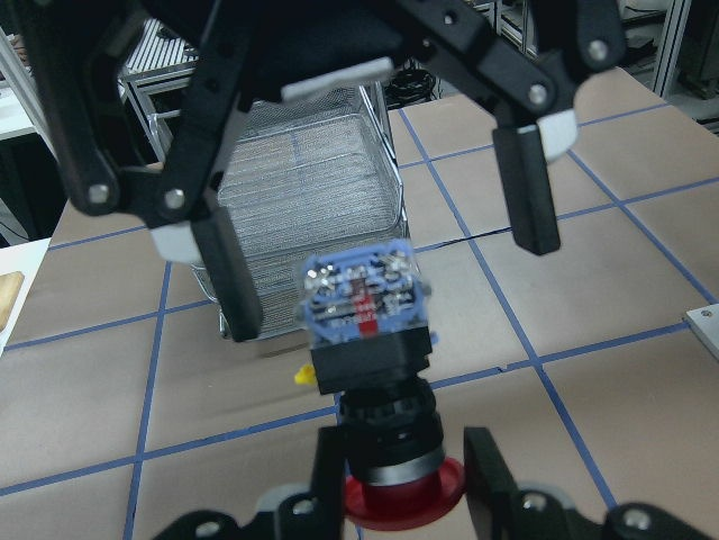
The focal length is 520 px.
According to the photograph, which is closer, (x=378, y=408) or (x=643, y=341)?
(x=378, y=408)

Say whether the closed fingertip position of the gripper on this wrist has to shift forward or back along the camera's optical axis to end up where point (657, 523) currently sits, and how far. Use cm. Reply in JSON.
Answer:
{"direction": "back", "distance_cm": 5.9}

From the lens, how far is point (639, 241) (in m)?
0.749

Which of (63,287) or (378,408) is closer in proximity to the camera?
(378,408)

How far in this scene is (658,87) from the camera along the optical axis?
1.313m

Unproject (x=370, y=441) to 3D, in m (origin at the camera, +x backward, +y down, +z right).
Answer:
(-0.143, 0.047, 0.002)

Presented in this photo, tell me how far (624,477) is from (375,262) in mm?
490

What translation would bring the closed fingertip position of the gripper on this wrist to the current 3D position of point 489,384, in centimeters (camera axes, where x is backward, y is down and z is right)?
(-45.1, 7.7, 13.5)

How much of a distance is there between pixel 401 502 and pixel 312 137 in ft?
2.566

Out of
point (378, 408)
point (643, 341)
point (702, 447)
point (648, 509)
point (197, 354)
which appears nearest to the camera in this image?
point (648, 509)

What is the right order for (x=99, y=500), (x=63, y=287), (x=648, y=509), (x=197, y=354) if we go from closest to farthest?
(x=648, y=509)
(x=99, y=500)
(x=197, y=354)
(x=63, y=287)

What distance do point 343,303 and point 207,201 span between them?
1.86 inches

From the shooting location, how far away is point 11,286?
0.889 meters

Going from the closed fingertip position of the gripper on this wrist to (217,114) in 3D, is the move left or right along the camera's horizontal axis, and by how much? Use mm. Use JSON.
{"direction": "left", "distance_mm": 50}

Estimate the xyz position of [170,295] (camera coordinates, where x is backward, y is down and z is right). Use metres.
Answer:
(-0.807, 0.041, -0.302)

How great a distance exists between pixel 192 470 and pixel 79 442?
164 mm

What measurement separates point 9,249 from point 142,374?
21.56 inches

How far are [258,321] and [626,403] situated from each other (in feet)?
1.749

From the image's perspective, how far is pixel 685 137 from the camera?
0.916 metres

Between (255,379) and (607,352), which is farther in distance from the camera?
(255,379)

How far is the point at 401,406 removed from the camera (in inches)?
5.67

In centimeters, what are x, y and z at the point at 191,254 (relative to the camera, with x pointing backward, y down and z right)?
(-14.9, -0.4, -5.0)

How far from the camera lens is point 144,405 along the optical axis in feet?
2.171

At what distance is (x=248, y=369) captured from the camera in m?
0.680

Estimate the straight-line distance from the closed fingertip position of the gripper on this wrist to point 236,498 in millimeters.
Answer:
459

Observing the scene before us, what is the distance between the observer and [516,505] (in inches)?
4.46

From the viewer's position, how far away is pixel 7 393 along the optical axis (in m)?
0.711
